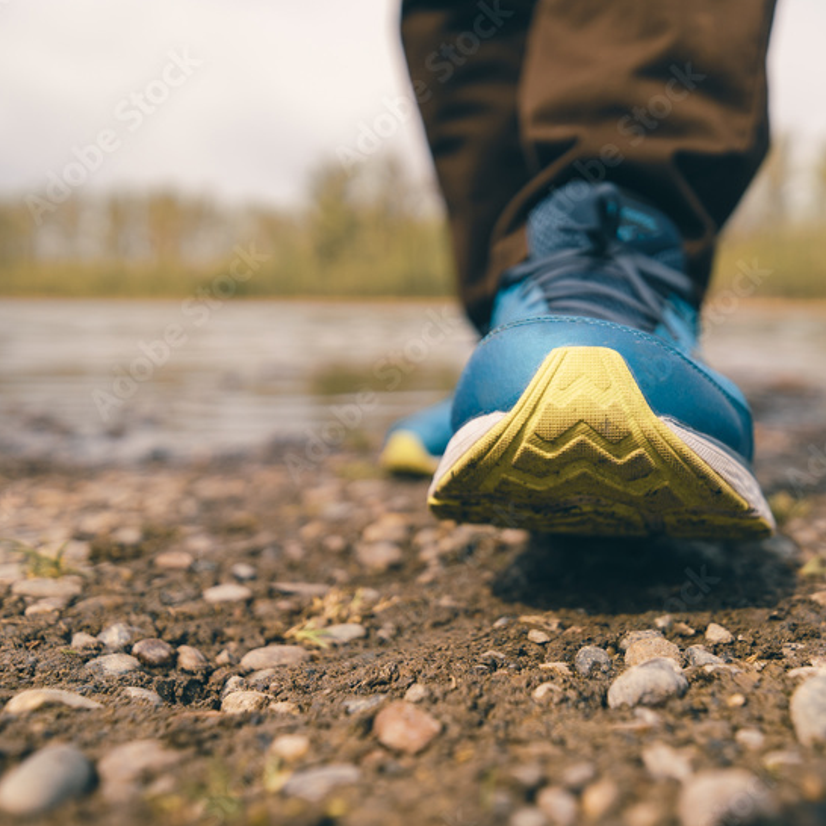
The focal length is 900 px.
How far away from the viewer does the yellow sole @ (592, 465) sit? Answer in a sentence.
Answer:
It's 30.0 cm away.
